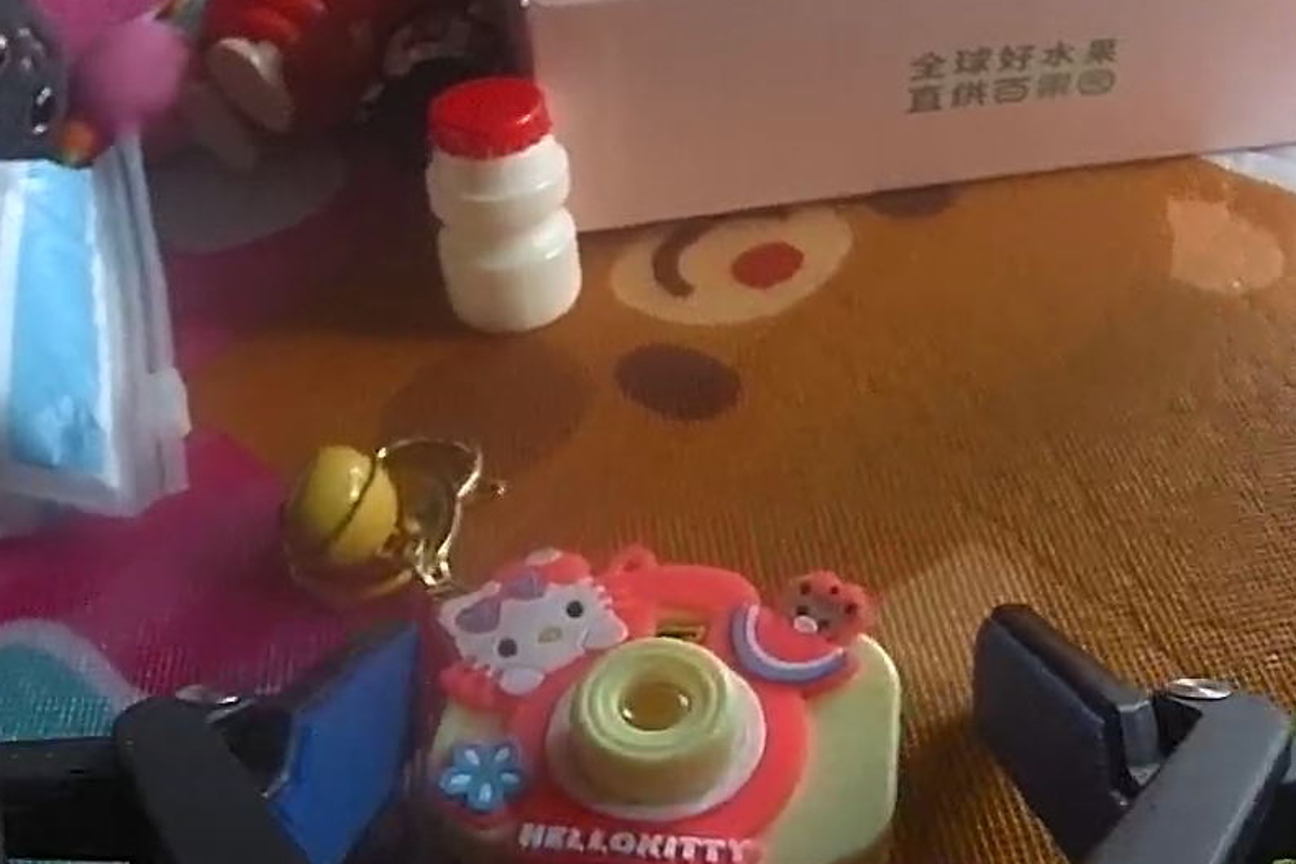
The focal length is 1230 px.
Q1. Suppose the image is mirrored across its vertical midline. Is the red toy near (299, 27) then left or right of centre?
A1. Right

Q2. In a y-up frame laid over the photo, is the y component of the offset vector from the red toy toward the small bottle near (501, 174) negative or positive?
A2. Negative

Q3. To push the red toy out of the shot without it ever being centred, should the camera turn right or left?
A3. Right

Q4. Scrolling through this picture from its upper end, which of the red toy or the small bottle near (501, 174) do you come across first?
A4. The red toy

